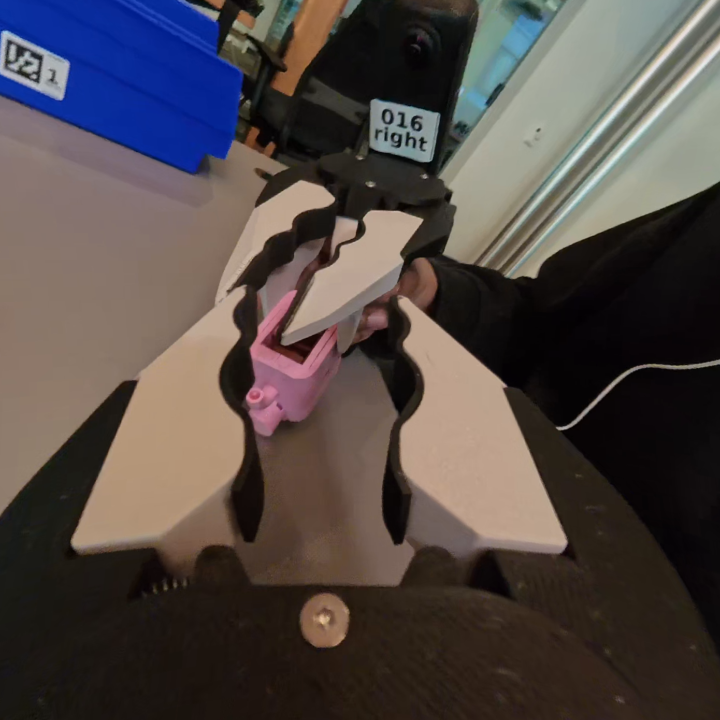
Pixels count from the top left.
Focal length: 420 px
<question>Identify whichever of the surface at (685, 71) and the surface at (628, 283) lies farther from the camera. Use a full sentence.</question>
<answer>Checking the surface at (685, 71) against the surface at (628, 283), the farther from the camera turns out to be the surface at (685, 71).</answer>
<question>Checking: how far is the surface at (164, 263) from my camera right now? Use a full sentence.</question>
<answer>Looking through the camera, the surface at (164, 263) is about 26.4 centimetres away.</answer>
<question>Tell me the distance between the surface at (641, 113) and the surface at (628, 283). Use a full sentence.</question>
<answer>The Euclidean distance from the surface at (641, 113) to the surface at (628, 283) measures 308.3 centimetres.</answer>
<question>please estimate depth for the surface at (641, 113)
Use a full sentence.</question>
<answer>The camera's distance to the surface at (641, 113) comes out to 258.2 centimetres.</answer>
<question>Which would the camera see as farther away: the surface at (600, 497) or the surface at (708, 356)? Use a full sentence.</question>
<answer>Between the surface at (600, 497) and the surface at (708, 356), the greater distance from the camera belongs to the surface at (708, 356).</answer>
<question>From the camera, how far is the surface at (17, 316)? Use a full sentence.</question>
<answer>By my estimate, the surface at (17, 316) is 17.8 centimetres from the camera.</answer>
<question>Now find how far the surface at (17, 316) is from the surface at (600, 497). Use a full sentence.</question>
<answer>The direct distance between the surface at (600, 497) and the surface at (17, 316) works out to 22.6 centimetres.</answer>
